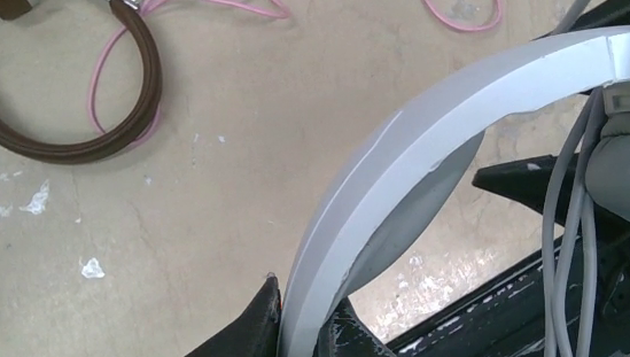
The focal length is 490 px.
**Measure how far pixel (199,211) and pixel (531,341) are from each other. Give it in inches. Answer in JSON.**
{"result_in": 13.1}

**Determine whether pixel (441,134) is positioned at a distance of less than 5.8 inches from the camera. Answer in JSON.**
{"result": true}

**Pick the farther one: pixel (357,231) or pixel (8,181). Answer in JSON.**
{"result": "pixel (8,181)"}

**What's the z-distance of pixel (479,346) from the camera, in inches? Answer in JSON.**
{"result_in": 17.7}

